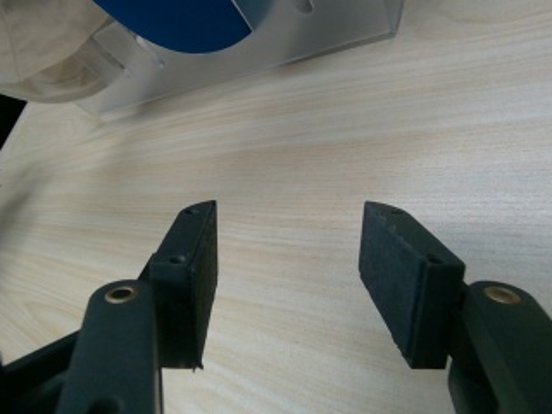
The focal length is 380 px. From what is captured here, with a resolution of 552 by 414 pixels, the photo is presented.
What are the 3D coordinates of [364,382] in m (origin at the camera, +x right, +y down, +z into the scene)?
(0.030, 0.060, 0.128)

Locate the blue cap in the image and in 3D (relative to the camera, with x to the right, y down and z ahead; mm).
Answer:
[178,19], at (-53, -102, 200)

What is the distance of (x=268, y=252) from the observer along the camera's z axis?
0.571 feet

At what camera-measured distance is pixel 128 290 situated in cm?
6.9

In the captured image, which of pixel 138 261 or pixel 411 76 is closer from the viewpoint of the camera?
pixel 411 76

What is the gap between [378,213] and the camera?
0.093 metres

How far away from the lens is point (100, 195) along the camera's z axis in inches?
11.37

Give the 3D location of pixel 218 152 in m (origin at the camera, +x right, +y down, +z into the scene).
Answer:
(-0.035, -0.033, 0.226)

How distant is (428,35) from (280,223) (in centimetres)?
11.1

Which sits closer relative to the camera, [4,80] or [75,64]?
[4,80]

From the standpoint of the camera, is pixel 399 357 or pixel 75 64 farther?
pixel 75 64

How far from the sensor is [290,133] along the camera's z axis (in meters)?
0.199

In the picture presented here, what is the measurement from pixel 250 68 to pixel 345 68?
67 mm

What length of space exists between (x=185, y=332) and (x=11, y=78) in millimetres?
221

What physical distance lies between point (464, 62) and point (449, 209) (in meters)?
0.067

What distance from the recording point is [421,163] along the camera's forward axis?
0.151 meters

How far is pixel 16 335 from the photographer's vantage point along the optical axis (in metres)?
0.271

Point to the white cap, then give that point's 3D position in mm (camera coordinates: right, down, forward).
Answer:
(4, 42), at (-149, -90, 196)

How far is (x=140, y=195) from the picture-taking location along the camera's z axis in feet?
0.836
